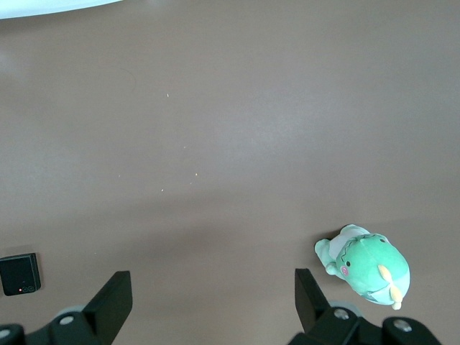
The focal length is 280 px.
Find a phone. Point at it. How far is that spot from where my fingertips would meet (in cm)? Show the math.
Where the fingertips would meet: at (213, 274), depth ≈ 16.4 cm
Phone: at (19, 273), depth ≈ 59.8 cm
Ahead = object depth - fingertip depth = 59.8 - 16.4 = 43.4 cm
Right of the fingertips ≈ -44.9 cm
Down from the fingertips ≈ 15.7 cm
Straight-line distance = sqrt(ahead^2 + right^2 + down^2) = sqrt(43.4^2 + (-44.9)^2 + 15.7^2) = 64.4 cm
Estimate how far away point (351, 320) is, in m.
0.100
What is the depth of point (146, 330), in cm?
62.0
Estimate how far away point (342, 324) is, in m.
0.098
